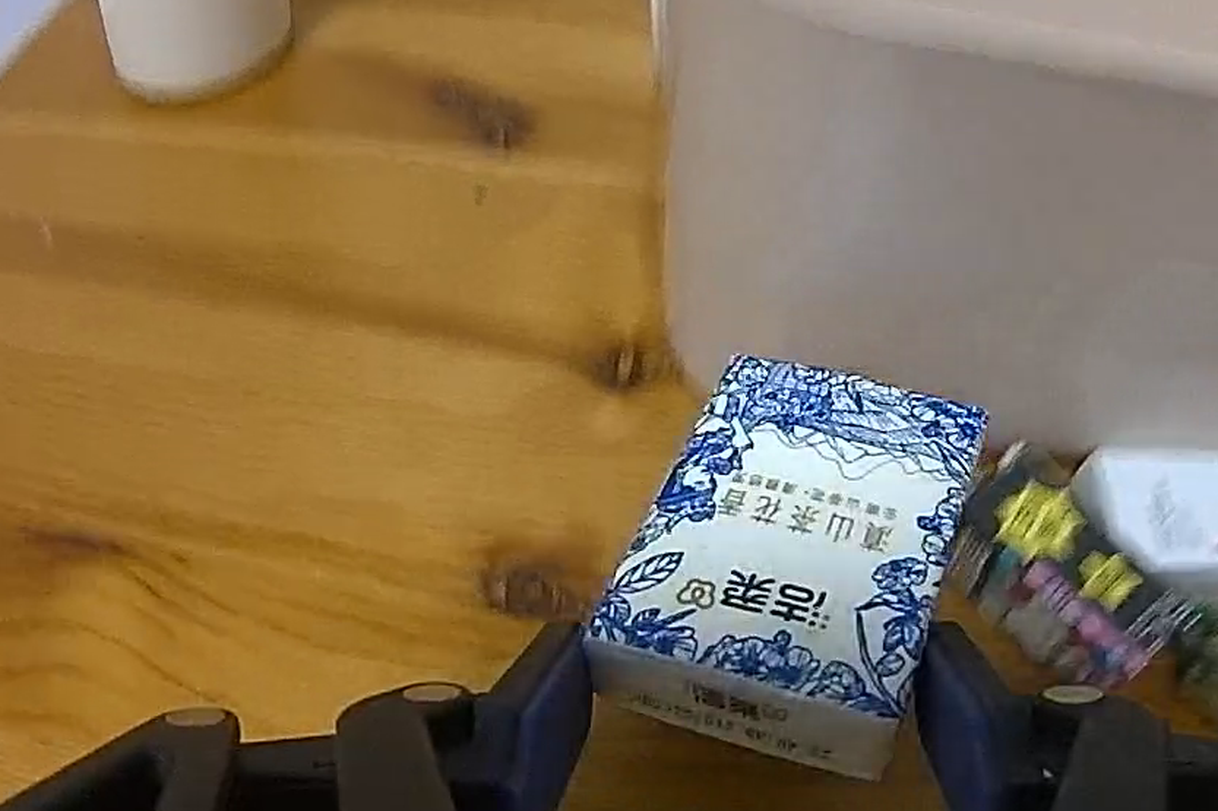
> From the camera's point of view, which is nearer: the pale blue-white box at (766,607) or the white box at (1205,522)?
The pale blue-white box
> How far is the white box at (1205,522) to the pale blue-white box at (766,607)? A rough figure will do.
5 in
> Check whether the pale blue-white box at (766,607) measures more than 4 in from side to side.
No
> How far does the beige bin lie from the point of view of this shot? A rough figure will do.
6 in
